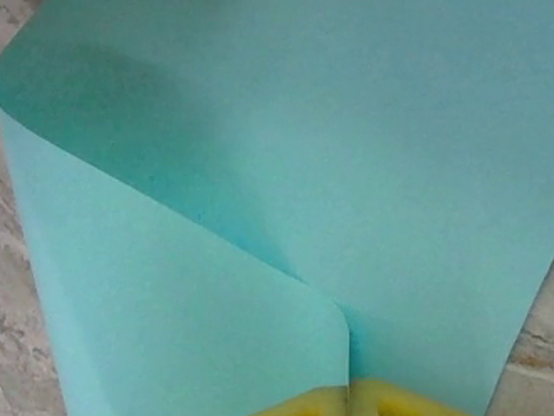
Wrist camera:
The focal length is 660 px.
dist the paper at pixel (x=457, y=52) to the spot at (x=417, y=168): 1.8 cm
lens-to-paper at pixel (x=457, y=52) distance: 9.1 cm
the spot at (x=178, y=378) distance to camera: 11.4 cm
